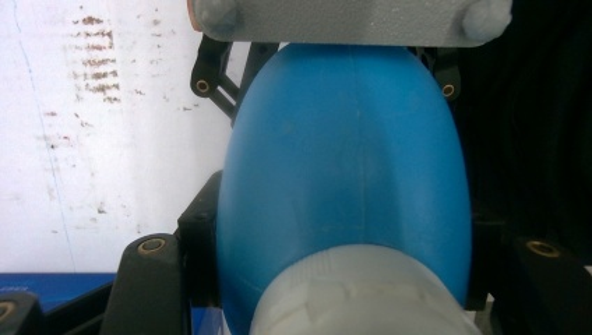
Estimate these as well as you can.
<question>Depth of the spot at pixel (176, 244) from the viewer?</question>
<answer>7.2cm</answer>
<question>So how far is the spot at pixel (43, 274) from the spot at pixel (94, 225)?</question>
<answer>9.0cm</answer>
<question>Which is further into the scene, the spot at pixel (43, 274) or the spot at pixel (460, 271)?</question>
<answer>The spot at pixel (43, 274)</answer>
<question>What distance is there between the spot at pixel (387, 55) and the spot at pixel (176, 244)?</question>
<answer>6.8cm</answer>
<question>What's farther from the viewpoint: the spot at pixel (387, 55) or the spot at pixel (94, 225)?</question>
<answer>The spot at pixel (94, 225)</answer>
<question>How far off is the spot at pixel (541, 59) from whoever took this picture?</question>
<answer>33.6cm</answer>
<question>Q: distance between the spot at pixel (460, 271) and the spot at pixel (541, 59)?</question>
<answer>38.6cm</answer>
